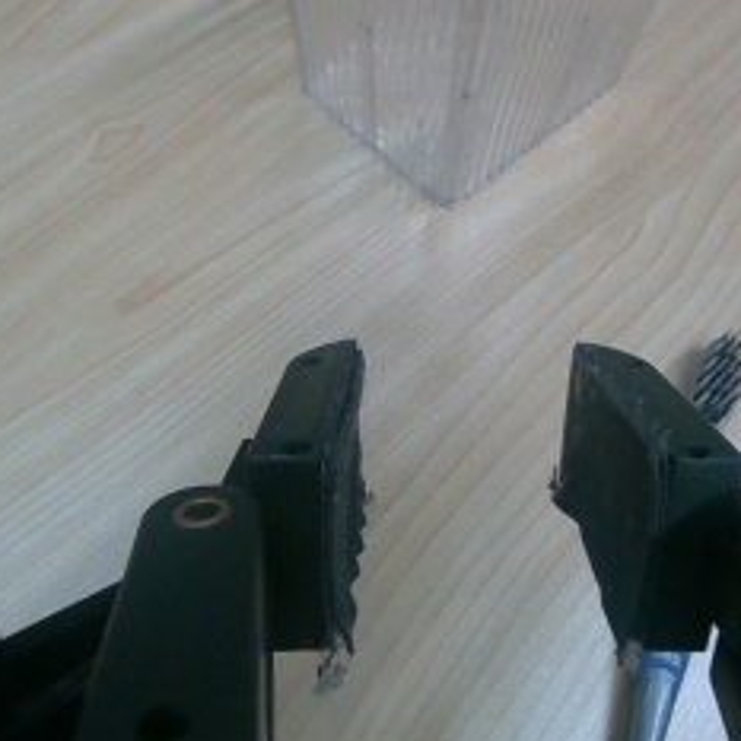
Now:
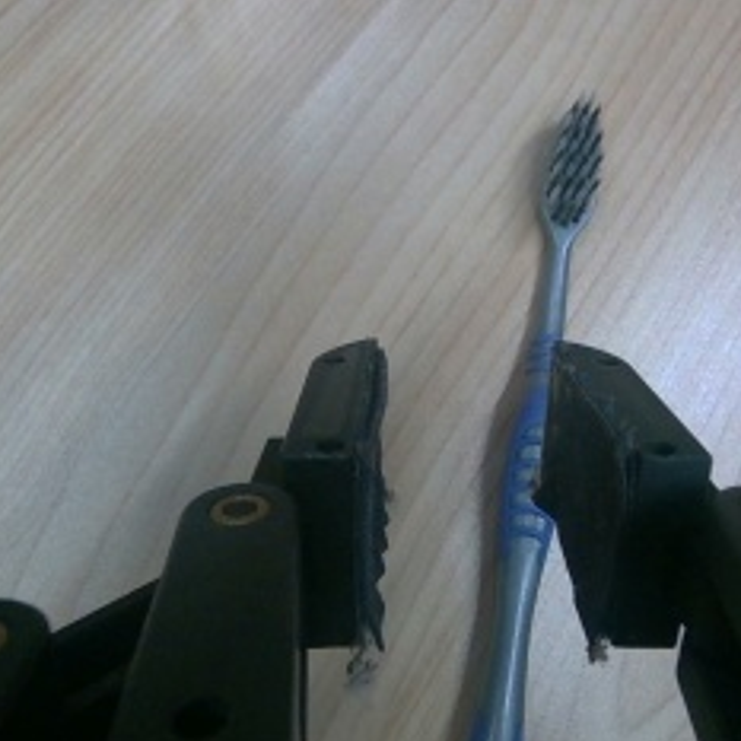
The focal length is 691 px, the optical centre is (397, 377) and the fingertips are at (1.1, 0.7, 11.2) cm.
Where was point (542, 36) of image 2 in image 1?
[693, 283]
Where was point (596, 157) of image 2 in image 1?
[738, 376]
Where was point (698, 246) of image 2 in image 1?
out of view
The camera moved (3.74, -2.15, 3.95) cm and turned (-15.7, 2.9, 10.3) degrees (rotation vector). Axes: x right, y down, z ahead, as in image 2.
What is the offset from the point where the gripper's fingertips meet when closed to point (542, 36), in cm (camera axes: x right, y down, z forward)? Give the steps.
Match in image 1: (693, 283)
Lens distortion: small
With the camera's turn undone = (693, 283) rotated by (15.7, -2.9, -10.3) degrees = (636, 28)
Shift in x = 636 − 542 = 94 px
Pixels from centre = 636 − 397 = 239 px
Depth = (focal length × move right − pixels from centre × move ahead) ÷ shift = (691 × 3.74 − 239 × 3.95) ÷ 94 = (2584.34 − 944.05) ÷ 94 = 1640.29 ÷ 94 = 17.4 cm
Right of the camera = (x − centre x) × depth ÷ focal length = (542 − 397) × 17.4 ÷ 691 = 3.7 cm
Down from the camera = (y − centre y) × depth ÷ focal length = (36 − 377) × 17.4 ÷ 691 = -8.6 cm
From the fingertips = (right, down, depth) − fingertips = (3.7, -8.6, 17.4) − (1.1, 0.7, 11.2) = (2.6, -9.3, 6.2) cm
If I closed now, would that point be between the fingertips? no
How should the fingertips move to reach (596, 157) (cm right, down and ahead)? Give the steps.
Match in image 1: (738, 376)
Lens distortion: small
With the camera's turn undone = (738, 376) rotated by (15.7, -2.9, -10.3) degrees = (688, 124)
Shift in x = 688 − 596 = 92 px
Pixels from centre = 688 − 397 = 291 px
Depth = (focal length × move right − pixels from centre × move ahead) ÷ shift = (691 × 3.74 − 291 × 3.95) ÷ 92 = (2584.34 − 1149.45) ÷ 92 = 1434.89 ÷ 92 = 15.6 cm
Right of the camera = (x − centre x) × depth ÷ focal length = (596 − 397) × 15.6 ÷ 691 = 4.5 cm
Down from the camera = (y − centre y) × depth ÷ focal length = (157 − 377) × 15.6 ÷ 691 = -5.0 cm
From the fingertips = (right, down, depth) − fingertips = (4.5, -5.0, 15.6) − (1.1, 0.7, 11.2) = (3.4, -5.7, 4.4) cm
If I closed now, would that point be between the fingertips? no
